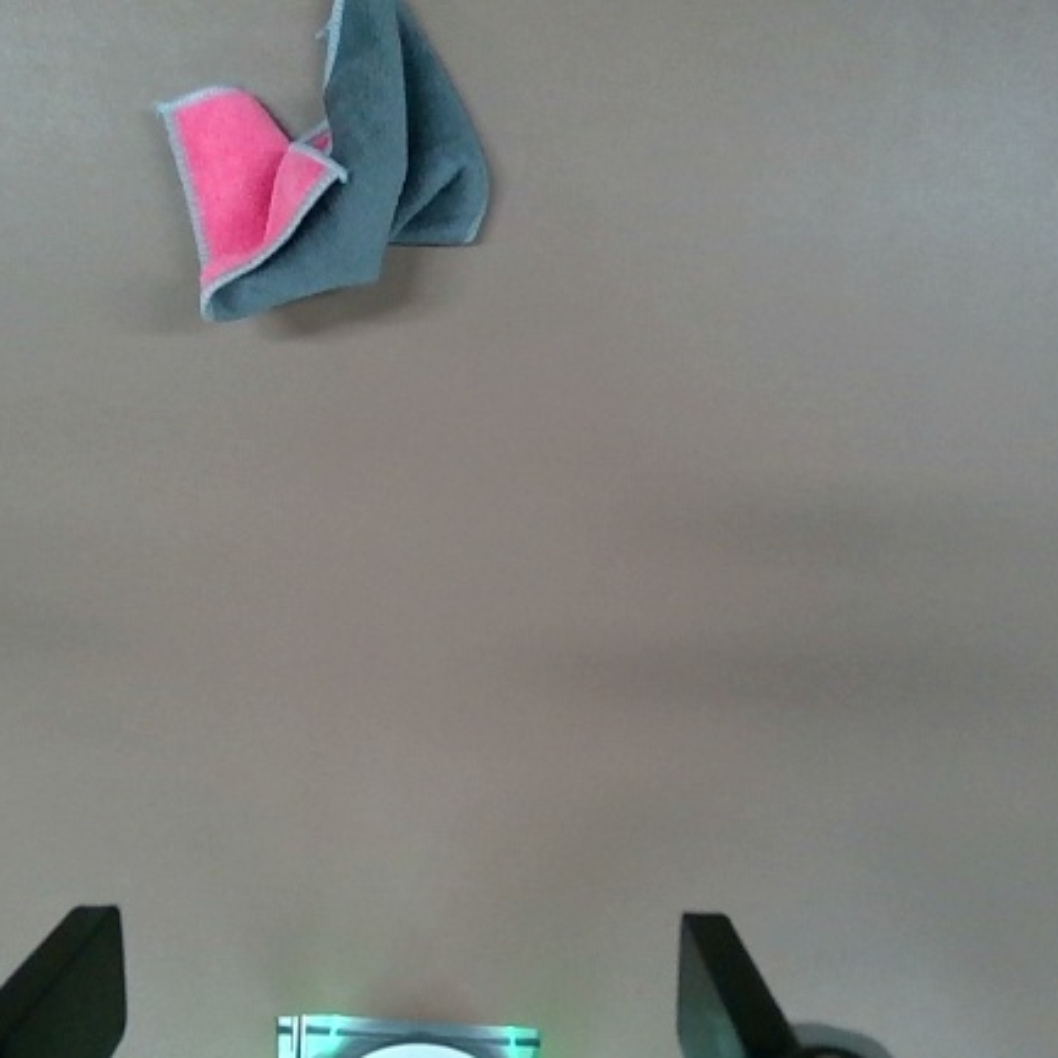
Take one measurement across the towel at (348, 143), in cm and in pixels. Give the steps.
Physical span ≈ 15.1 cm
Endpoints: (188, 207), (461, 98)
Span in pixels = √((461 − 188)² + (207 − 98)²) = 294 px
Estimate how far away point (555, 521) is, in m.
0.569
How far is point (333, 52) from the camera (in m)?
0.474
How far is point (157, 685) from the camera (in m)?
0.601
